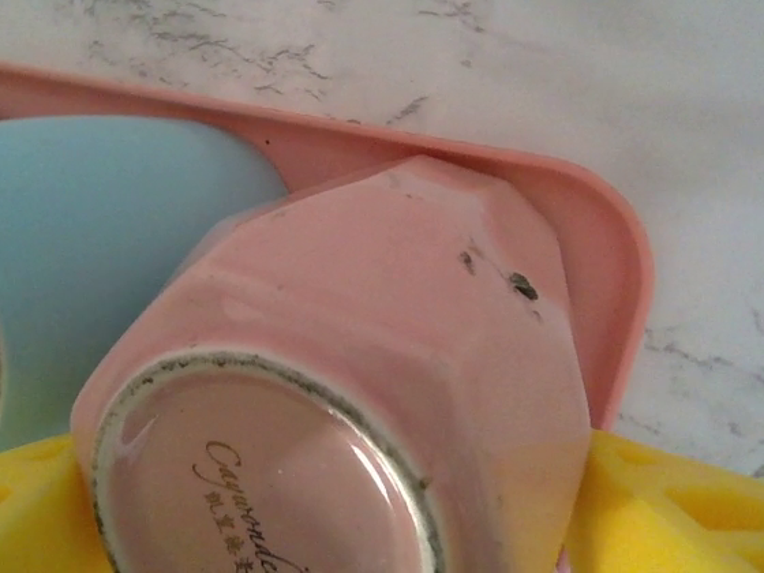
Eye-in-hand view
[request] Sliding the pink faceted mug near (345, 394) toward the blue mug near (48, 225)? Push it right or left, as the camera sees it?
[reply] Left
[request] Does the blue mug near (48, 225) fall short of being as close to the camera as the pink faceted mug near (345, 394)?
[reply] Yes
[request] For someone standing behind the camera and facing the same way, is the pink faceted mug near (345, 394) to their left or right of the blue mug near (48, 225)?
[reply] Right
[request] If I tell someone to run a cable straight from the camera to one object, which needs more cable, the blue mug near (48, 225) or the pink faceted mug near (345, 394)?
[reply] The blue mug
